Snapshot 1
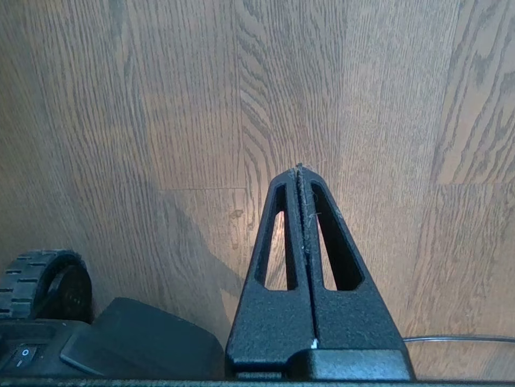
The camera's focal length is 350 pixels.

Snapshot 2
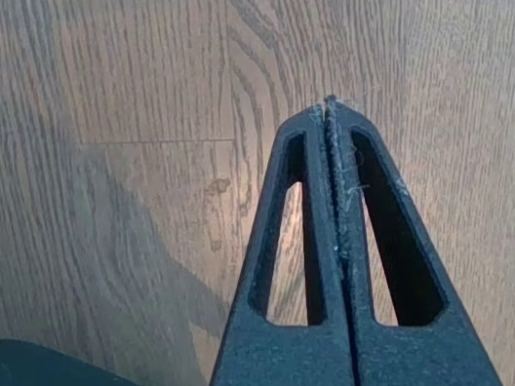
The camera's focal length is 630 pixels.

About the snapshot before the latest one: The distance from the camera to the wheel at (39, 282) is 43.8 cm.
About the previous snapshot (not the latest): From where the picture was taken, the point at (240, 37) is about 40.1 cm away.
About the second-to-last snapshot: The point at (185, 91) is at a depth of 43.1 cm.
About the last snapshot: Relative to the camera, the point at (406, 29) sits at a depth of 42.6 cm.
